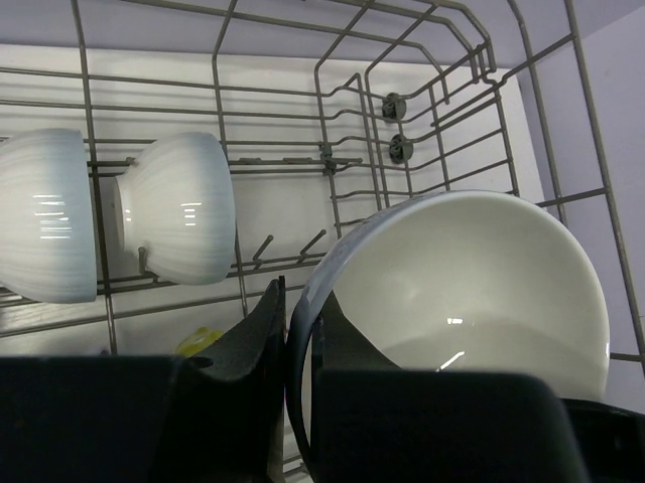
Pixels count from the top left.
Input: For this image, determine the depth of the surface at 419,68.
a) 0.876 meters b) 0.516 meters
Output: b
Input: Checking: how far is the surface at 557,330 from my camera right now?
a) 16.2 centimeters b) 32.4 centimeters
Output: a
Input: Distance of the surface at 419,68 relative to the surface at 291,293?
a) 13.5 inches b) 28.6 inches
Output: a
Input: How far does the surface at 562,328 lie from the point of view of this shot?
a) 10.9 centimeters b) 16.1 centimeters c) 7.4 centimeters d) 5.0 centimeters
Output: b
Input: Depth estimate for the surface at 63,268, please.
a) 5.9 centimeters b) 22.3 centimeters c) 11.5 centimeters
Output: b
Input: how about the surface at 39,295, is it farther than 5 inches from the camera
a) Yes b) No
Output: a
